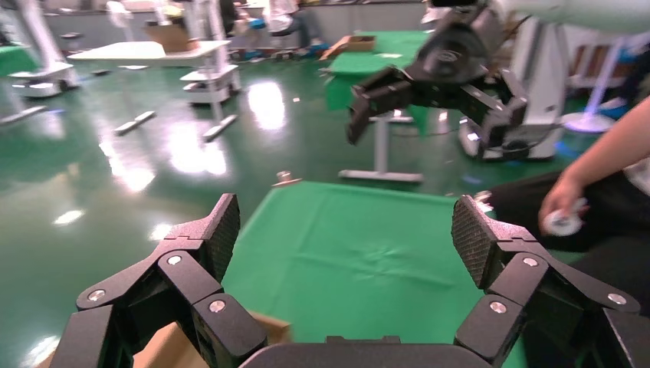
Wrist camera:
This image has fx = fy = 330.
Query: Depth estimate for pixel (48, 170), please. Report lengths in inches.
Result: Approximately 103.9 in
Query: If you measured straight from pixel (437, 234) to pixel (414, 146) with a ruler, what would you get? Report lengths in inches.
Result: Approximately 80.2 in
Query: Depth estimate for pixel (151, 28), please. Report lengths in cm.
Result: Approximately 280.9 cm
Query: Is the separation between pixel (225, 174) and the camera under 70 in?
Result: No
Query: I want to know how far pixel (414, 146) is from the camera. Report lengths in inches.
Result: Approximately 106.7 in
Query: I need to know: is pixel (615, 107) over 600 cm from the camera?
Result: No
